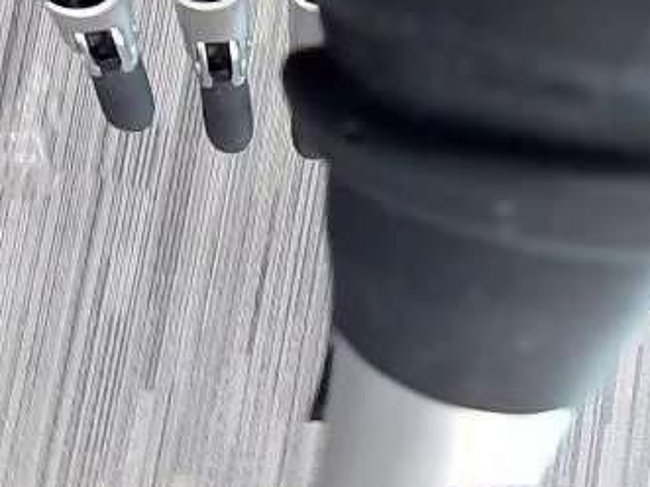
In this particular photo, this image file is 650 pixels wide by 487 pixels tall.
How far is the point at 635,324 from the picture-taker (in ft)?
0.173

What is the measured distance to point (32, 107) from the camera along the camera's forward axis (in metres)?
0.585

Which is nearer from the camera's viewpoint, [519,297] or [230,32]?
[519,297]

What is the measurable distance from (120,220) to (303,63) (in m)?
0.626

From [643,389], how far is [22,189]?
3.971 feet

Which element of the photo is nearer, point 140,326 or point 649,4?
point 649,4

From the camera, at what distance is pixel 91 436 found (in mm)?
642

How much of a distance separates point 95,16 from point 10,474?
623 millimetres

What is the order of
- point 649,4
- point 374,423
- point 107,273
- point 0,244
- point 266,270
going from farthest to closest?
point 266,270 → point 107,273 → point 0,244 → point 374,423 → point 649,4

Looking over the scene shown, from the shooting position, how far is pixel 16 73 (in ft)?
1.890

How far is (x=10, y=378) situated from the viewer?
0.599 meters

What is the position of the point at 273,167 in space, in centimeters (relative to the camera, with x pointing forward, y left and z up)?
(75.8, 6.5, 9.7)

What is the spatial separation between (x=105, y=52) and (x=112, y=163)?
53.7 cm

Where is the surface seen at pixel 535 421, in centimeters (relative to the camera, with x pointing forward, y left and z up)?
(5.5, -1.9, -1.6)

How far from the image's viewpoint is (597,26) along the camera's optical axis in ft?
0.140

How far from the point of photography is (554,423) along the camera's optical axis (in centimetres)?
5.7

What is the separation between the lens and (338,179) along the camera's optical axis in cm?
5.7

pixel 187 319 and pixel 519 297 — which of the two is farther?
pixel 187 319

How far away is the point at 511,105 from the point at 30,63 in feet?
2.097

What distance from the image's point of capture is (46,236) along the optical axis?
601 mm

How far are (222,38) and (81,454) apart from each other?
24.27 inches

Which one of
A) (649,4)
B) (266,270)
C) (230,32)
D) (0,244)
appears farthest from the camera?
(266,270)

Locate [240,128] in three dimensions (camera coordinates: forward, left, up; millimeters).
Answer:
(190, 27, 37)
